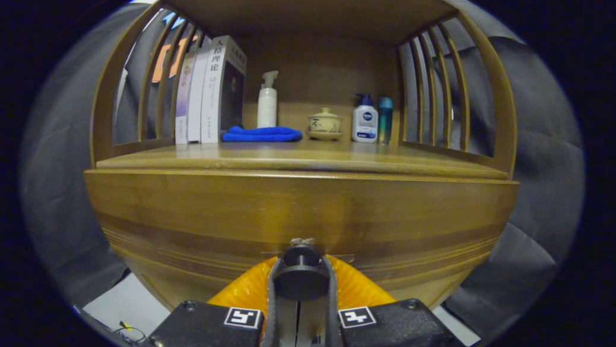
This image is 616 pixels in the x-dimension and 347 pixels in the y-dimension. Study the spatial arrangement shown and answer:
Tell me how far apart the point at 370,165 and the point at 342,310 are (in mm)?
105

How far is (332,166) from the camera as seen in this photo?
127 mm

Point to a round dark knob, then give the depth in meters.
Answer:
(301, 272), 0.096 meters

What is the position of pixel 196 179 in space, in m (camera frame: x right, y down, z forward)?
(-0.079, 0.004, 0.119)

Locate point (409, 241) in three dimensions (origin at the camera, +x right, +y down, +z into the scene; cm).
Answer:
(8.7, 6.5, 13.6)

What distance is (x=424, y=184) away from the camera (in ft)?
0.405

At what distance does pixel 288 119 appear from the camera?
1.644 feet

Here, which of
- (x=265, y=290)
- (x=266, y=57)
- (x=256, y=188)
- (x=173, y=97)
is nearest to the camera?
(x=265, y=290)

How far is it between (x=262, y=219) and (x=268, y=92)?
404 mm

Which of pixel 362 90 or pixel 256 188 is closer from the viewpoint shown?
pixel 256 188

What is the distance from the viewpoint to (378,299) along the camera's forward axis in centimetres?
7.1

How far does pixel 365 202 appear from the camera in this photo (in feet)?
0.413

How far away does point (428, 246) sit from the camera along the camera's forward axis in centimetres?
13.8

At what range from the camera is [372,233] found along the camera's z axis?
0.434 feet

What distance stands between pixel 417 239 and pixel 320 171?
10.9 cm

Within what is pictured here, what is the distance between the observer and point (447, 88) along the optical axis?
26.9 centimetres

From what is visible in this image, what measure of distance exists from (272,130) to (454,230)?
0.352 metres

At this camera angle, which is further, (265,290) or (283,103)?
(283,103)
